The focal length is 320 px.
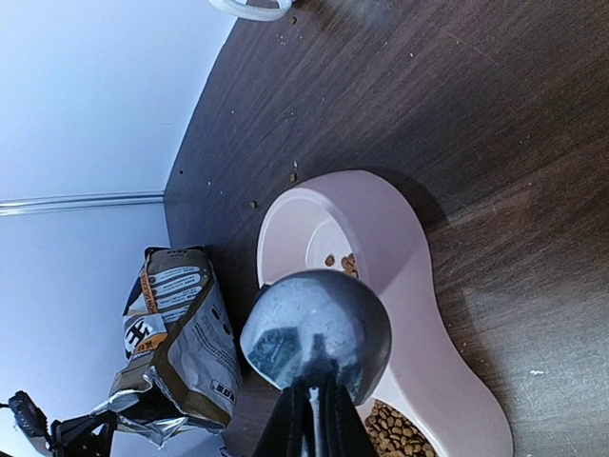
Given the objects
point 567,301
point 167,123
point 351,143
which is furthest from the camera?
point 167,123

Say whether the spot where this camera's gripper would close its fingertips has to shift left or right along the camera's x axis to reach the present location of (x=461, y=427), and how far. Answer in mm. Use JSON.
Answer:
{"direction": "right", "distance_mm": 88}

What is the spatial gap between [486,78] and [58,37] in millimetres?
572

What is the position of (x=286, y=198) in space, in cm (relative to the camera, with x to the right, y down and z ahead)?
(-1.7, -2.1, 24.4)

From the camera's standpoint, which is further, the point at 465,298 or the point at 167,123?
the point at 167,123

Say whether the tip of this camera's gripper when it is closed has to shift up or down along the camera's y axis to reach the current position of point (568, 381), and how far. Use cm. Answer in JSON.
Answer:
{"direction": "down", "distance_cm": 3.3}

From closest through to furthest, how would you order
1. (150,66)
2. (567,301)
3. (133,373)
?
(567,301), (133,373), (150,66)

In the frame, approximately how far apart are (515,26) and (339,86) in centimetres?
15.6

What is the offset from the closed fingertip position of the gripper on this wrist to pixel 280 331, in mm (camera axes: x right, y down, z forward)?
(-11, -21, 7)

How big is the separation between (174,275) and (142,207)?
1.659 ft

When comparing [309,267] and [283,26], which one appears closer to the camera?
[309,267]

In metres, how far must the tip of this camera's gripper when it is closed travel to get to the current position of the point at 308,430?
0.019

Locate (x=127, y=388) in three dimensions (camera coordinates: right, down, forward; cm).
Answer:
(-18.9, 17.0, 27.2)

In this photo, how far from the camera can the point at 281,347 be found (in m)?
0.097

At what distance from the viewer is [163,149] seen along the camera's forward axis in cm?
70.0

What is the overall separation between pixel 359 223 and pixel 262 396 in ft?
1.166

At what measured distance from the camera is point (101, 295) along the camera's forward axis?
0.695 metres

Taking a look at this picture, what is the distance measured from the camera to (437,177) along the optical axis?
197 millimetres

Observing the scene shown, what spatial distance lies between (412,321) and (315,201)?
0.332 ft

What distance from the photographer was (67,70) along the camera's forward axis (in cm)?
40.2

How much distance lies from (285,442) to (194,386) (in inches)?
12.39

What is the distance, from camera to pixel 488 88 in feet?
0.524

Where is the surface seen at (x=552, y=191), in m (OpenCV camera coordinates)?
(0.129, -0.018, 0.137)

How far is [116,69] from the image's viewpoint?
449 millimetres

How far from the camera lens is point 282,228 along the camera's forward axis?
10.85 inches

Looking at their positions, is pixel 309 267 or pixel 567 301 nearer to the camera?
pixel 567 301

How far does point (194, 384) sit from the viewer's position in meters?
0.321
